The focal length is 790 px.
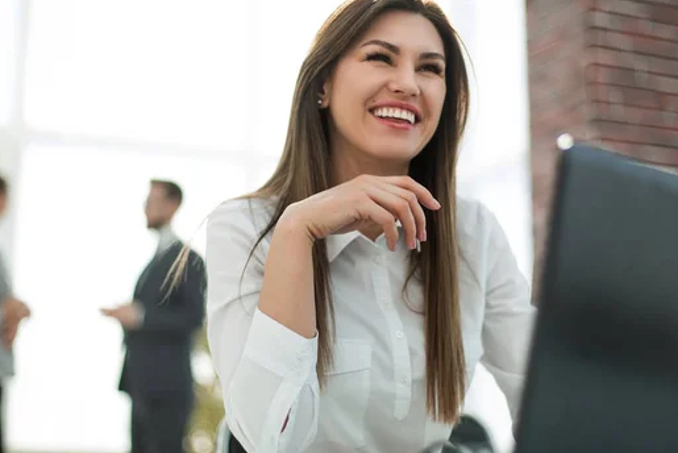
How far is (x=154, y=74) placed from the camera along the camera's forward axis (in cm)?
531

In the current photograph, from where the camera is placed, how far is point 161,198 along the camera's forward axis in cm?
365

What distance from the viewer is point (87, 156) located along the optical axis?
207 inches

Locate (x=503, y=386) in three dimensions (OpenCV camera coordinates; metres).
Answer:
(0.27, 0.26, 1.30)

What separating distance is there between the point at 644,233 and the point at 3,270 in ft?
10.8

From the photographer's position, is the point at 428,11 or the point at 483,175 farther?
the point at 483,175

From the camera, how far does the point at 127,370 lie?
3.42 m

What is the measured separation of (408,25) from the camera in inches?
51.0

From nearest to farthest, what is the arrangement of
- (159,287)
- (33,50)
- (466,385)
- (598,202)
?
(598,202) → (466,385) → (159,287) → (33,50)

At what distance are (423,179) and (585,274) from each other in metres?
0.91

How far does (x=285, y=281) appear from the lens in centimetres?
93

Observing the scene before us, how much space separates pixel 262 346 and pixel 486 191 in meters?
4.99

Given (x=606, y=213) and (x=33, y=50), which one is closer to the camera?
(x=606, y=213)

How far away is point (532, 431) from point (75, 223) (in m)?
4.95

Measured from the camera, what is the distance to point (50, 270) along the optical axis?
5.07 m

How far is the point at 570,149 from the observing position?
1.60 feet

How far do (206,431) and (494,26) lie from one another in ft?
11.2

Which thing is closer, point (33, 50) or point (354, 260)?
point (354, 260)

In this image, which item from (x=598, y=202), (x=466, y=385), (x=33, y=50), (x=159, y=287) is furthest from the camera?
(x=33, y=50)

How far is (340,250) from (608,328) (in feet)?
2.39

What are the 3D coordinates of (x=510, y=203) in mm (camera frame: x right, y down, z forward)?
(1176, -158, 5445)

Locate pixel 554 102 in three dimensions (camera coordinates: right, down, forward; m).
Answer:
(0.84, -0.48, 3.07)

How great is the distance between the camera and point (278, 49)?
5.74 metres
